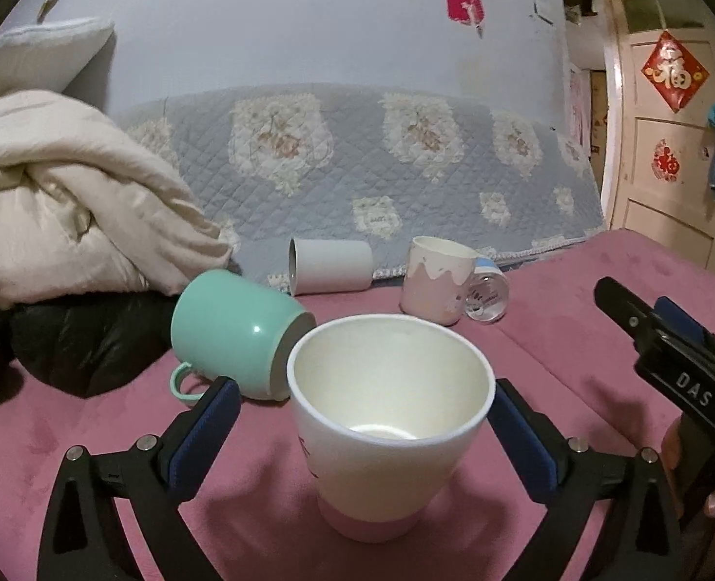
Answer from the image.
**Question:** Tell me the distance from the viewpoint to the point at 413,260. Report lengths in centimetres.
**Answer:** 33.5 cm from the camera.

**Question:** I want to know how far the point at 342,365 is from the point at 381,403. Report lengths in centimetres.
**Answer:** roughly 2.7 cm

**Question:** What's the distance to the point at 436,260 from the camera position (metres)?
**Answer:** It's 0.312 m away.

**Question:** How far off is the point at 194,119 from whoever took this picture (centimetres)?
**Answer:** That's 41.2 cm.

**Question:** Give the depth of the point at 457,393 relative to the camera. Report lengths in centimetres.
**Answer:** 11.0 cm or so.

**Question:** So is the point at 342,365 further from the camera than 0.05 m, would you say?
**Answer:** yes

